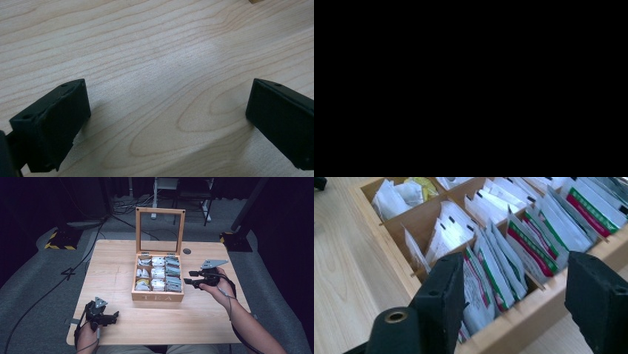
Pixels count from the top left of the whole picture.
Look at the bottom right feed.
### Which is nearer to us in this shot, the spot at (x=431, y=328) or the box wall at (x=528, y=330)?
the spot at (x=431, y=328)

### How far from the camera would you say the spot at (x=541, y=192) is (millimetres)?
251 mm

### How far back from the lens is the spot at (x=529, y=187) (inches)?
9.4 in

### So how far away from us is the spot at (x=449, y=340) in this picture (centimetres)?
7.9 cm

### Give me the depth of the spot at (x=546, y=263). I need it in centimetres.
18.7 cm

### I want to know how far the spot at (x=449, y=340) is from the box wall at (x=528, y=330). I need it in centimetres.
12.3 cm

